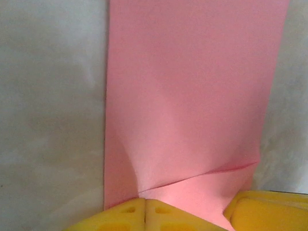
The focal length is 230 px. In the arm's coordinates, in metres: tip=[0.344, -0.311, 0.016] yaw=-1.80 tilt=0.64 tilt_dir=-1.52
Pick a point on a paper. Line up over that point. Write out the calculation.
Paper: at (193, 86)
Spot straight below the gripper: (143, 208)
Gap right in the picture ≈ 0.023 m
Gap up in the picture ≈ 0.050 m
Picture right, in the arm's axes = (cos(yaw), sin(yaw)) = (cos(-1.80), sin(-1.80)) = (-0.227, -0.974)
Picture up, in the arm's axes = (-sin(yaw), cos(yaw)) = (0.974, -0.227)
Move = gap right × picture right + gap up × picture up = 0.023 × (-0.227, -0.974) + 0.050 × (0.974, -0.227) = (0.043, -0.034) m
New position = tip + move = (0.344, -0.311) + (0.043, -0.034) = (0.387, -0.345) m
Length of the move = √(0.043² + (-0.034)²) = 0.055 m
Lined up before moving (within 0.02 m)? 0.055 ≥ 0.02, so no
